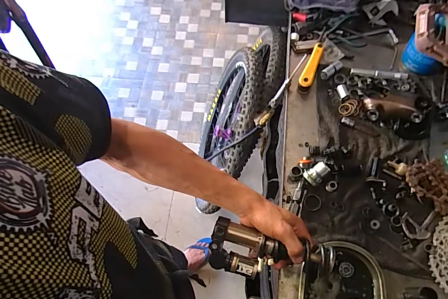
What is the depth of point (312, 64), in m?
0.72
